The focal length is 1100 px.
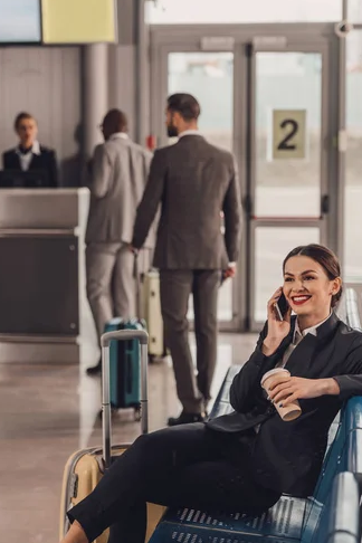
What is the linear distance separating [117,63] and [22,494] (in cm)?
590

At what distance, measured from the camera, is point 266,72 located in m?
9.89

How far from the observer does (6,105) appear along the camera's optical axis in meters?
10.1

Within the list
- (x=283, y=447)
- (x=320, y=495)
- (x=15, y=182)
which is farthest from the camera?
(x=15, y=182)

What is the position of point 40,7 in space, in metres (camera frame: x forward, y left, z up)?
(9.08, 1.15, 2.16)

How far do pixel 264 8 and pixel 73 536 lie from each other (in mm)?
7632

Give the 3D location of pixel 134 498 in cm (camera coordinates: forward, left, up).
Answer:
(312, 13, -65)

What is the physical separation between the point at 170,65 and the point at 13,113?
1491 millimetres

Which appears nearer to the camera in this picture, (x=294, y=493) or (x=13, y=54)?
(x=294, y=493)

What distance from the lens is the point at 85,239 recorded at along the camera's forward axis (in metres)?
7.85

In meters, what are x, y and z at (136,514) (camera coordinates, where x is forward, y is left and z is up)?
(3.15, 0.13, -0.70)

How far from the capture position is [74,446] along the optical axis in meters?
5.75

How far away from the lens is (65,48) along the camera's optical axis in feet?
32.8

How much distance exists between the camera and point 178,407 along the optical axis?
265 inches

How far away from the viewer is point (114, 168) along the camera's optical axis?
7.74 meters

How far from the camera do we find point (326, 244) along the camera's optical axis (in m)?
9.99

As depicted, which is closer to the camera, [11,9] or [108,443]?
[108,443]

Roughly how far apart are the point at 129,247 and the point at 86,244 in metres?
0.31

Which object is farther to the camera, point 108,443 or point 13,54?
point 13,54

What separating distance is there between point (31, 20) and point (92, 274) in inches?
98.8

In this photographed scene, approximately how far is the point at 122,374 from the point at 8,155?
3.77 metres

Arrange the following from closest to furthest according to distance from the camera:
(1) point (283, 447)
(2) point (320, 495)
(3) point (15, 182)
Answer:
(2) point (320, 495)
(1) point (283, 447)
(3) point (15, 182)

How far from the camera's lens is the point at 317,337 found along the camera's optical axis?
3.22 metres
